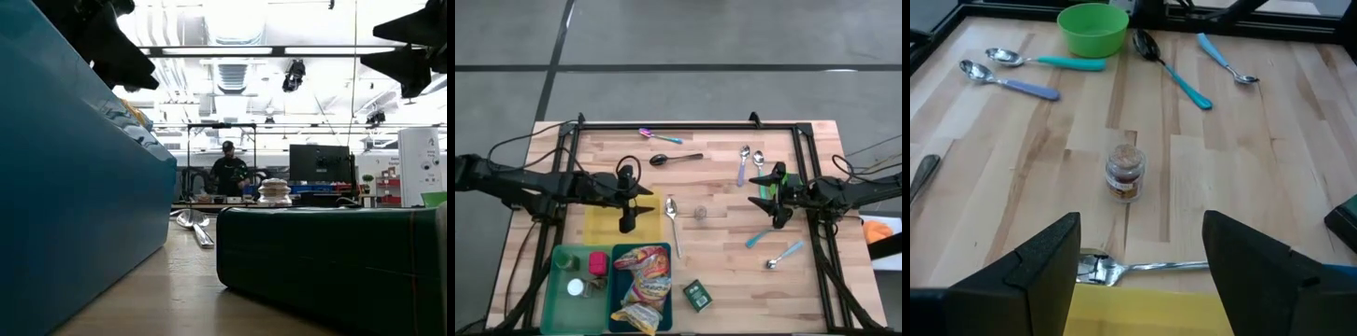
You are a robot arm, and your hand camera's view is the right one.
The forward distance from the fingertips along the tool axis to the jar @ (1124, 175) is 18 centimeters.
